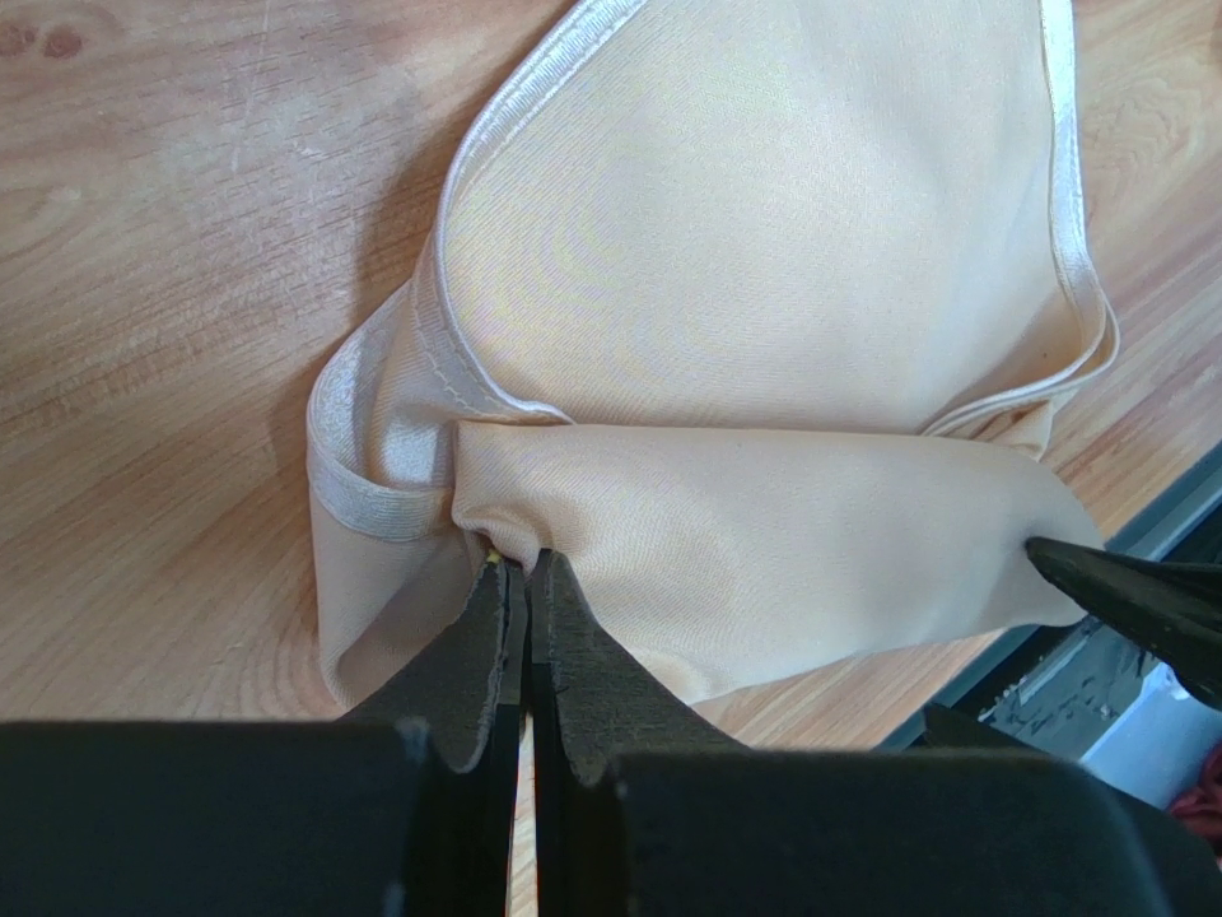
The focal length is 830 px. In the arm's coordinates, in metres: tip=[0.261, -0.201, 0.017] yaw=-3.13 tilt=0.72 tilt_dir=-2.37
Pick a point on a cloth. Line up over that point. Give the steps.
Cloth: at (722, 358)
Spot straight below the gripper: (496, 544)
Offset right in the image ≈ 0.056 m
Offset up in the image ≈ 0.028 m
Image right, in the arm's axes = (cos(yaw), sin(yaw)) = (cos(-3.13), sin(-3.13)) = (-1.000, -0.012)
Image up, in the arm's axes = (-sin(yaw), cos(yaw)) = (0.012, -1.000)
Move = offset right × image right + offset up × image up = 0.056 × (-1.000, -0.012) + 0.028 × (0.012, -1.000) = (-0.056, -0.029) m
New position = tip + move = (0.261, -0.201) + (-0.056, -0.029) = (0.205, -0.230) m
Distance to move = √((-0.056)² + (-0.029)²) = 0.063 m
Lined up before the move (within 0.02 m)? 0.063 ≥ 0.02, so no
